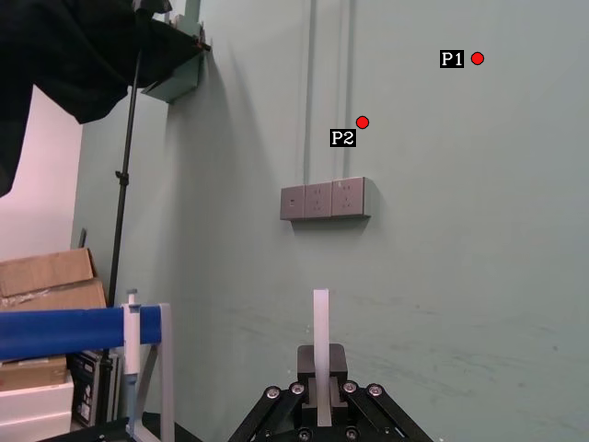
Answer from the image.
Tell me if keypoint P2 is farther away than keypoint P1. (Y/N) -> Y
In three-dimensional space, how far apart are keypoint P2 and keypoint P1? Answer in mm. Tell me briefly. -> The distance is about 267 mm.
